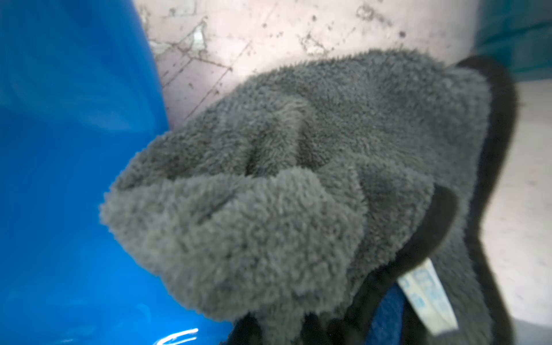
Input: Report the depth value at the point at (404, 106). (Unit: centimeters) Return JSON.
Output: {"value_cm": 8.2}
Input: Where along the depth axis is the point at (289, 44), counting from the camera in centimeters? Return JSON.
Output: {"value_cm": 9.5}
Input: Estimate depth: the point at (356, 147). (Unit: centimeters) Return JSON.
Output: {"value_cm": 8.3}
Input: Find the depth of the point at (329, 102). (Unit: centimeters) Return JSON.
Output: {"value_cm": 8.5}
